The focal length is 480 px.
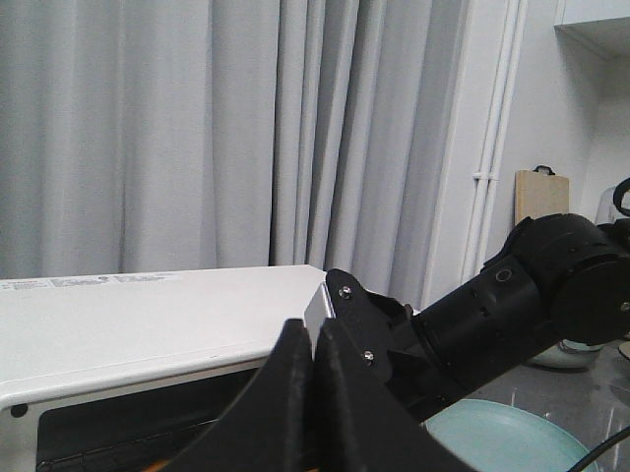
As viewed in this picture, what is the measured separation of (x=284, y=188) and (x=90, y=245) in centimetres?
30.2

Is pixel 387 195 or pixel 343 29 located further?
pixel 387 195

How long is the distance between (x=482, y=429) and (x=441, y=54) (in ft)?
2.160

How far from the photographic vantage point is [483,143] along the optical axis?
101.6 centimetres

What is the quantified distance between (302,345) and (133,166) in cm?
62.7

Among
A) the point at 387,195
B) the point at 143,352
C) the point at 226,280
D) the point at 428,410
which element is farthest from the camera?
the point at 387,195

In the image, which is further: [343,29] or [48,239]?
[343,29]

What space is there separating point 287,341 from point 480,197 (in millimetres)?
993

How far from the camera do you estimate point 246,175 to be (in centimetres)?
77.4

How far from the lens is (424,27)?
2.880 ft

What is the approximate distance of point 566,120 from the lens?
1168mm

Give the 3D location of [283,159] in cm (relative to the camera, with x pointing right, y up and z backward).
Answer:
(-5.1, 9.2, -78.8)

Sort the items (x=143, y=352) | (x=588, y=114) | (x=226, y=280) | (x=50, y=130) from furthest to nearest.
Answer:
1. (x=588, y=114)
2. (x=50, y=130)
3. (x=226, y=280)
4. (x=143, y=352)

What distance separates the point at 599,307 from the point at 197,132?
0.560m

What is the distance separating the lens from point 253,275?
1.749 feet

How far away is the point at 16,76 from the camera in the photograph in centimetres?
57.1

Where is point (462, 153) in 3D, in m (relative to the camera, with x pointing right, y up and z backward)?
(0.297, 0.127, -0.987)

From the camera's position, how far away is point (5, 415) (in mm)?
253

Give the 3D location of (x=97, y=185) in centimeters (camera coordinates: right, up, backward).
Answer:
(-28.3, 4.1, -63.5)

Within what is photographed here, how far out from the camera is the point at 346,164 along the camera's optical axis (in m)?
0.869

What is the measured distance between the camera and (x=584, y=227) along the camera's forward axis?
0.262m

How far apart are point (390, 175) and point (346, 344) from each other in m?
0.823

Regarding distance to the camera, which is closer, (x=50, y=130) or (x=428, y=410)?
(x=428, y=410)
